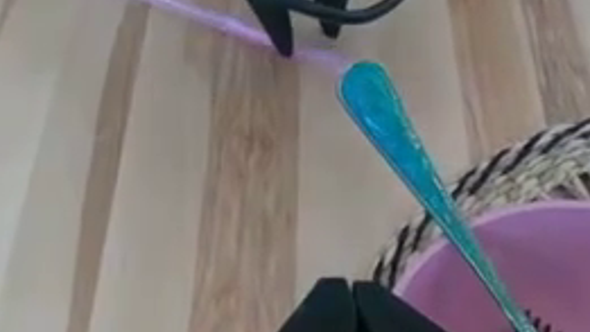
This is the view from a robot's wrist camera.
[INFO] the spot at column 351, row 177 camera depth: 0.368 metres
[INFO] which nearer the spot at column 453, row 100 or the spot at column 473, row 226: the spot at column 473, row 226
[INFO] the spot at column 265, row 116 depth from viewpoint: 0.392 metres
